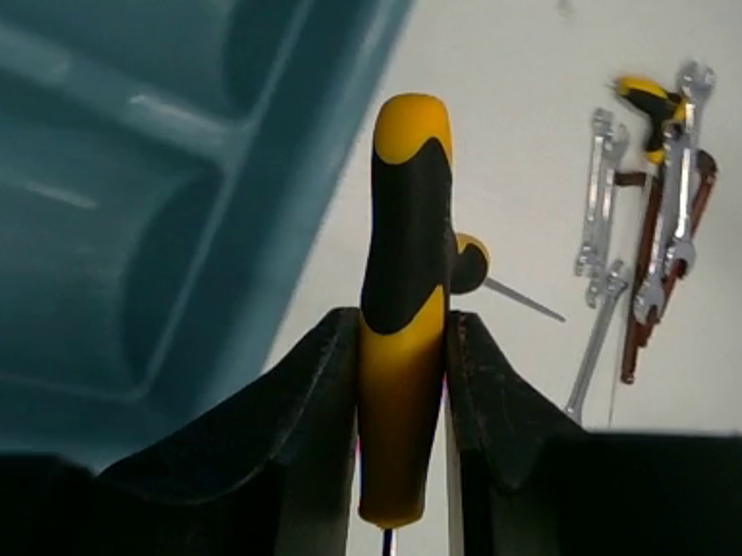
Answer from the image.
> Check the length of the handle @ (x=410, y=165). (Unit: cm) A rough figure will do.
8
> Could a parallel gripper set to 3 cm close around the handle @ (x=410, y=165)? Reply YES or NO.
YES
